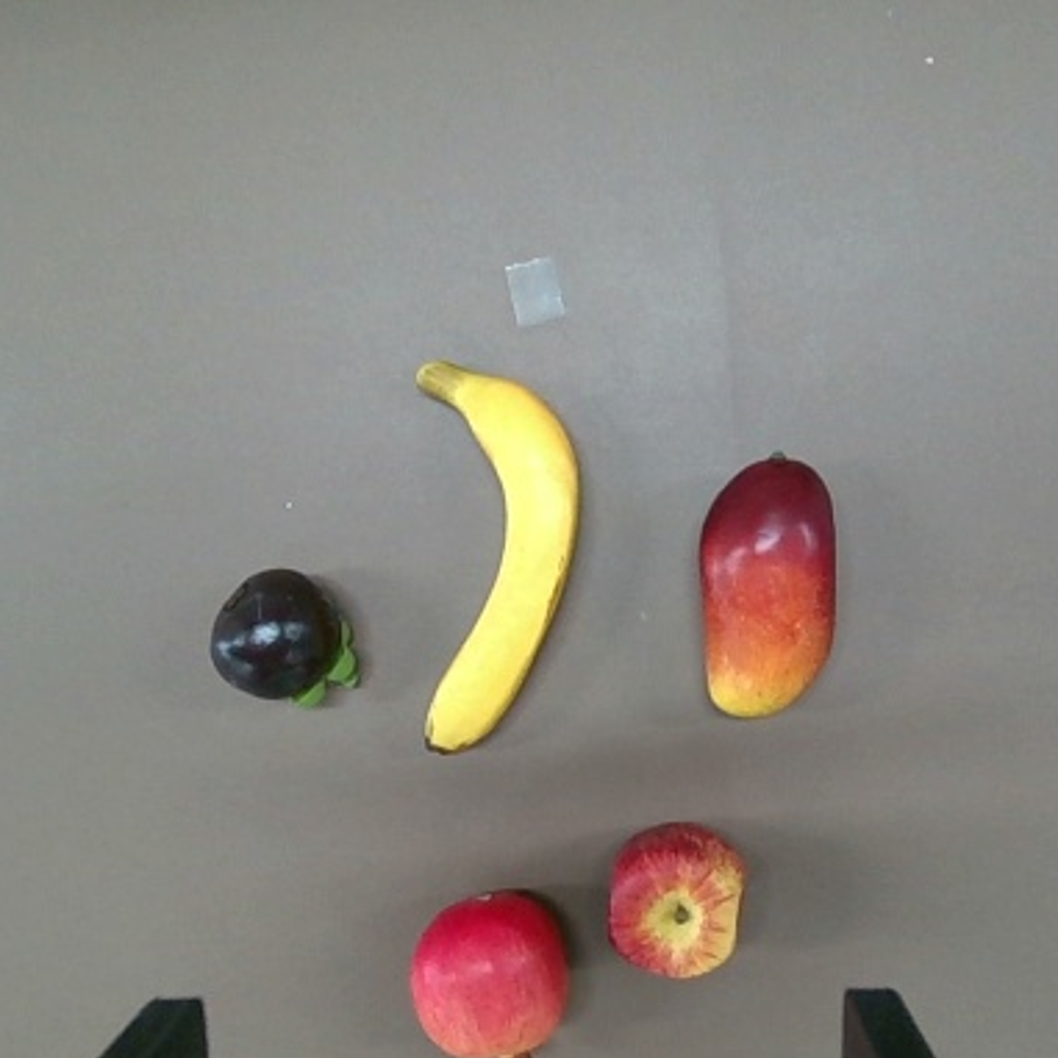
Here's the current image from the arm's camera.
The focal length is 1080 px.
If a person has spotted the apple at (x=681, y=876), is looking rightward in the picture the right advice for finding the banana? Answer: no
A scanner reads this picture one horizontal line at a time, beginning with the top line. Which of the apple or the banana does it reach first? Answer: the banana
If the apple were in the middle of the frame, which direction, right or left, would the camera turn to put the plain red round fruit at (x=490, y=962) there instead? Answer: left
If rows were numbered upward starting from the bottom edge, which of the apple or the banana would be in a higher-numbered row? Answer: the banana
